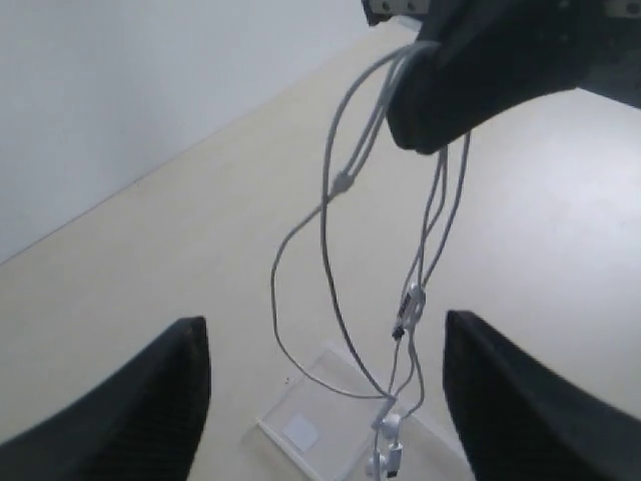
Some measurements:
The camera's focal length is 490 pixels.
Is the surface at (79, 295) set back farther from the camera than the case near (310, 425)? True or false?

True

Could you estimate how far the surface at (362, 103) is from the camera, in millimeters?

~855 millimeters

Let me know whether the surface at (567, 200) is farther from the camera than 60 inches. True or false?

False

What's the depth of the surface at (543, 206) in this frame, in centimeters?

~67.7 centimeters

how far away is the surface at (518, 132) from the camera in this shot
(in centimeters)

~79.1 centimeters

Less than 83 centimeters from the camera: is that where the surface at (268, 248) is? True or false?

True

